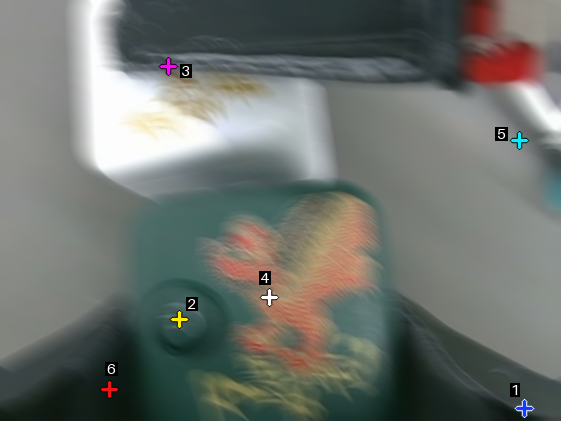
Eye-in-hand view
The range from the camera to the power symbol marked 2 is 106 mm.
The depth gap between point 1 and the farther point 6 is 35 mm.
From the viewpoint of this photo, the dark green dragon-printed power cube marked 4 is 108 mm away.
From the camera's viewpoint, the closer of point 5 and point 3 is point 3.
